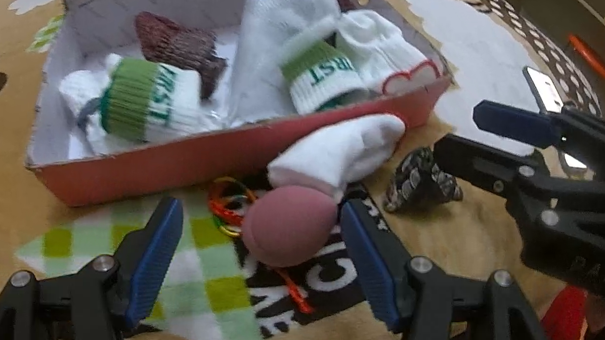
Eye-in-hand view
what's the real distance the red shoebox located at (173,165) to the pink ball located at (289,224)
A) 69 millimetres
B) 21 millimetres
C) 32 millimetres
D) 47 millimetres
A) 69 millimetres
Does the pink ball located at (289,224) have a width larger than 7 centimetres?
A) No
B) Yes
A) No
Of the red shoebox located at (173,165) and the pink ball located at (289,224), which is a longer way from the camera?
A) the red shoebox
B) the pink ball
A) the red shoebox
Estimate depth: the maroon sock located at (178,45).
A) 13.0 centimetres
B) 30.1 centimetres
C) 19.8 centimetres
C) 19.8 centimetres
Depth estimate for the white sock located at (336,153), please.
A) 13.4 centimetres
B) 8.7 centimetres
A) 13.4 centimetres
